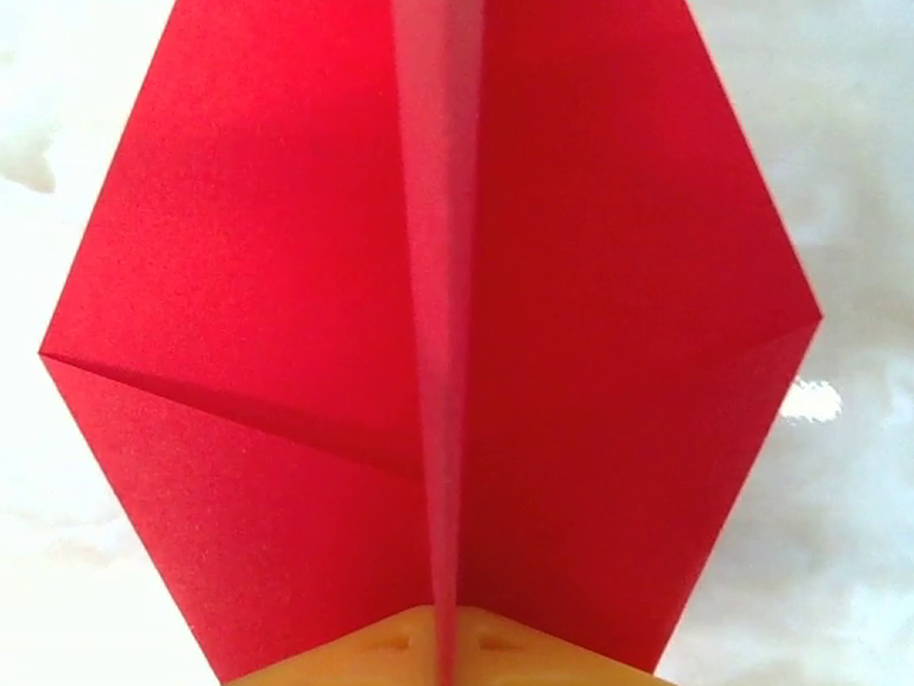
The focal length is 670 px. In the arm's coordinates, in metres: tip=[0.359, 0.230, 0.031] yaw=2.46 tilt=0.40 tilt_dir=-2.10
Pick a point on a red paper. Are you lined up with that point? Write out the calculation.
Red paper: at (438, 313)
Spot straight below the gripper: (454, 598)
Gap right in the image ≈ -0.002 m
Gap up in the image ≈ 0.046 m
Image right, in the arm's axes = (cos(yaw), sin(yaw)) = (cos(2.46), sin(2.46)) = (-0.777, 0.630)
Image up, in the arm's axes = (-sin(yaw), cos(yaw)) = (-0.630, -0.777)
Move = gap right × image right + gap up × image up = -0.002 × (-0.777, 0.630) + 0.046 × (-0.630, -0.777) = (-0.027, -0.037) m
Target = tip + move = (0.359, 0.230) + (-0.027, -0.037) = (0.332, 0.193) m
Distance to move = √((-0.027)² + (-0.037)²) = 0.046 m
Lined up (within 0.02 m)? 0.046 ≥ 0.02, so no
